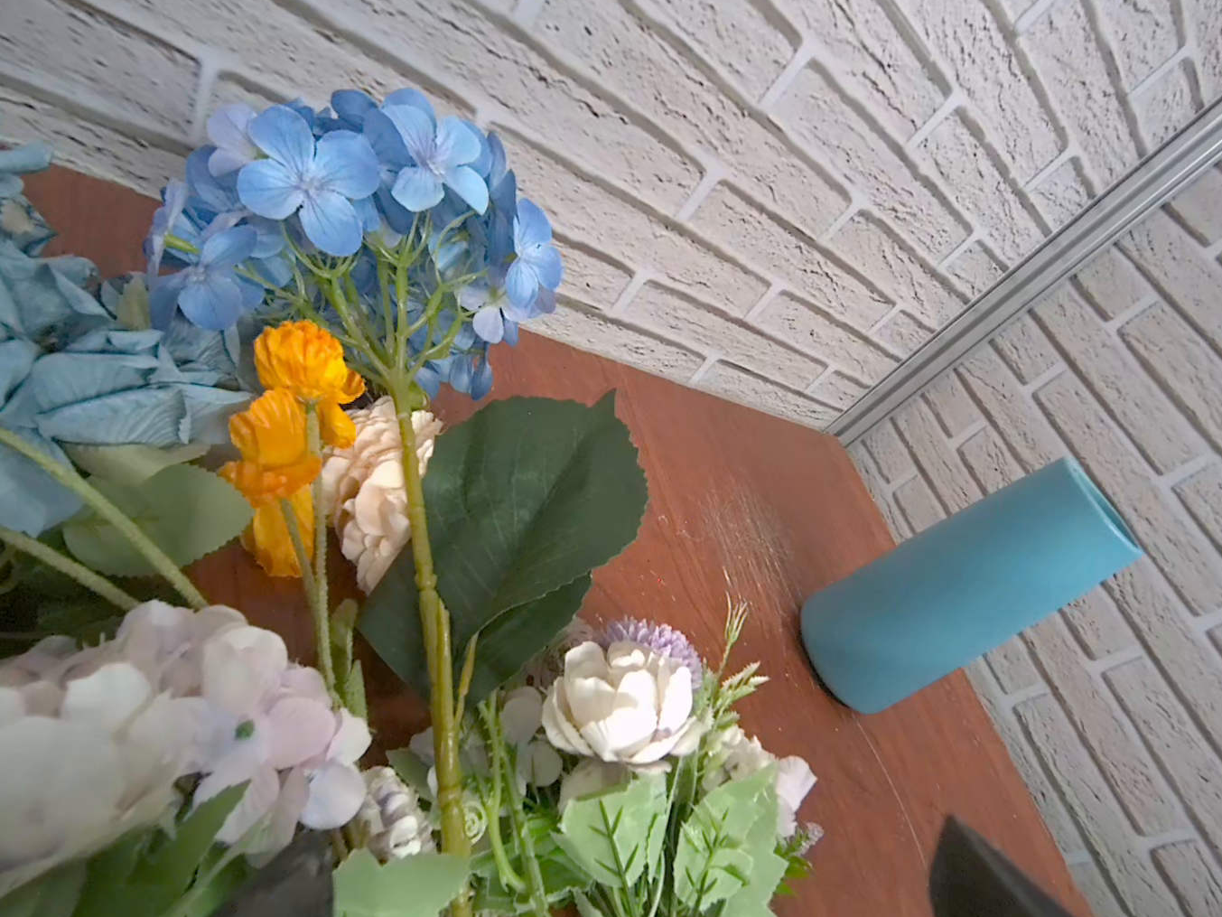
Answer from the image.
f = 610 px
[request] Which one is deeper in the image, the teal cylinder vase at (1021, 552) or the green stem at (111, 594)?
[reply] The teal cylinder vase is more distant.
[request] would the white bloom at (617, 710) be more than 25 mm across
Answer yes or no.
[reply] yes
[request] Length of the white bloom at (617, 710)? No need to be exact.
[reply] 58 mm end to end.
